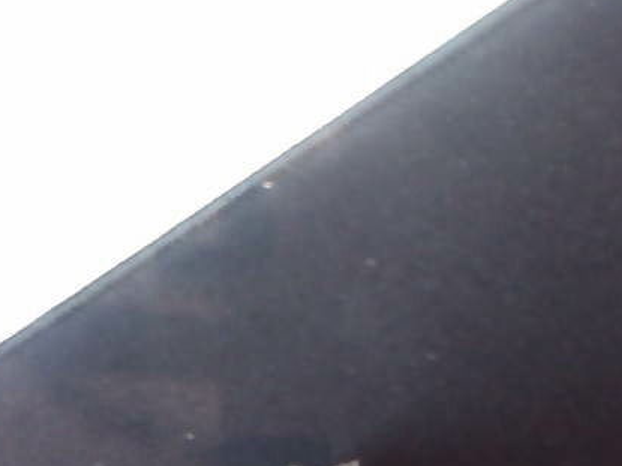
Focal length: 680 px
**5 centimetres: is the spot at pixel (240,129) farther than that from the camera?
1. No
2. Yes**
2. Yes

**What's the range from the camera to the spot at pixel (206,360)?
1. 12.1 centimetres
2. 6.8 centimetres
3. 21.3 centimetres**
1. 12.1 centimetres

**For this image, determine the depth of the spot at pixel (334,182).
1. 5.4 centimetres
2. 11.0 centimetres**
2. 11.0 centimetres

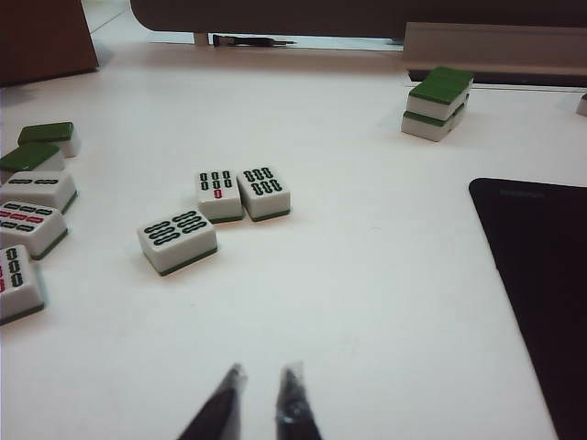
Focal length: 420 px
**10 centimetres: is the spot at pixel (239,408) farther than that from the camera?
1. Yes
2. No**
1. Yes

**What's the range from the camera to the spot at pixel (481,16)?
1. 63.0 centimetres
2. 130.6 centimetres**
1. 63.0 centimetres

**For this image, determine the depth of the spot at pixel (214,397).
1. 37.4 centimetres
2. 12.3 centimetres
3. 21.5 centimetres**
3. 21.5 centimetres

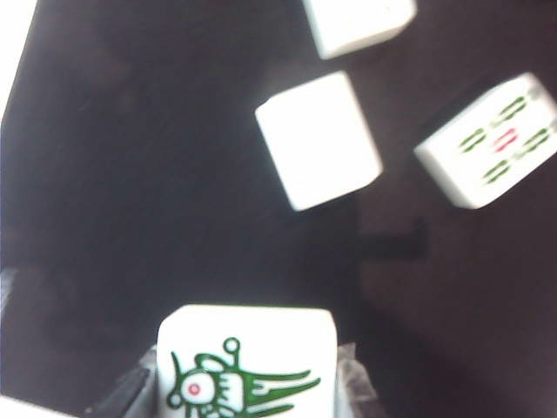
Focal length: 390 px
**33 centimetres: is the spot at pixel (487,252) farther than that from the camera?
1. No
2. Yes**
1. No

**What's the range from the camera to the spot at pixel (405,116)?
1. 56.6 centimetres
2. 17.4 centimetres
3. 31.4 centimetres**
2. 17.4 centimetres

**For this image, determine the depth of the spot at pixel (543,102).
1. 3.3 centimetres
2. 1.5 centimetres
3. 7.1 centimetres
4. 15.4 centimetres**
4. 15.4 centimetres

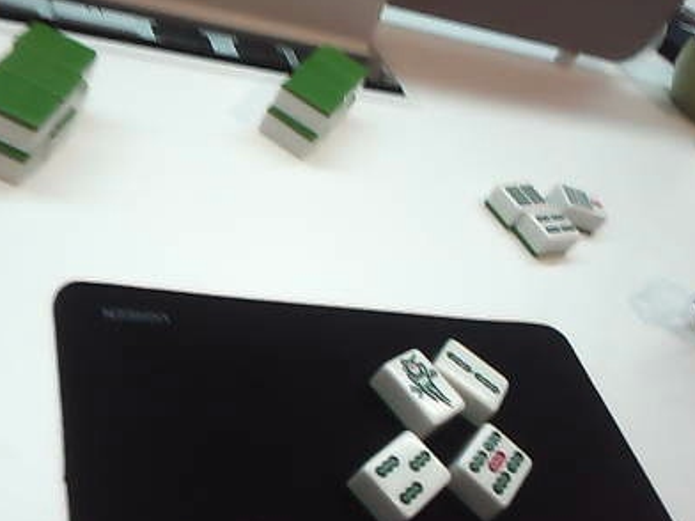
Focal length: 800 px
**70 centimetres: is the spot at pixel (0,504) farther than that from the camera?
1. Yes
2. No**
2. No

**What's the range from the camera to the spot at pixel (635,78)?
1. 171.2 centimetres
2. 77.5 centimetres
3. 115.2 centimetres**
3. 115.2 centimetres

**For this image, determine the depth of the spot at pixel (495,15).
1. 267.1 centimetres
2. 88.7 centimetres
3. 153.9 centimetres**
2. 88.7 centimetres

